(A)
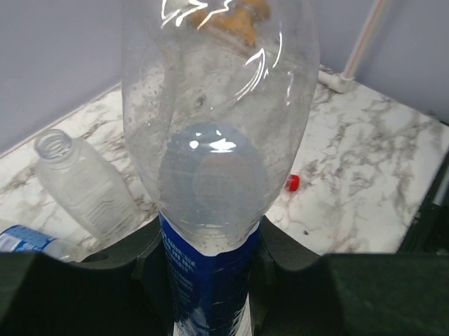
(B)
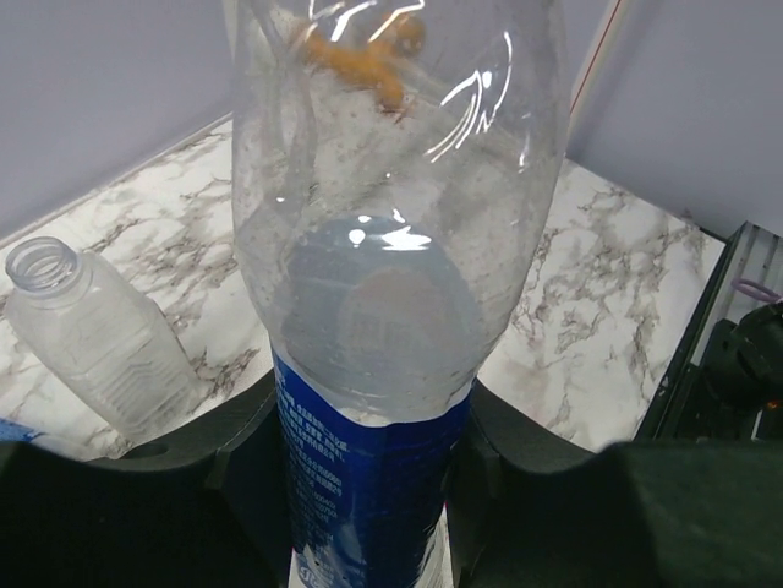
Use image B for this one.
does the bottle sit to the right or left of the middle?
Left
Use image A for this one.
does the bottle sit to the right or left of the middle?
Left
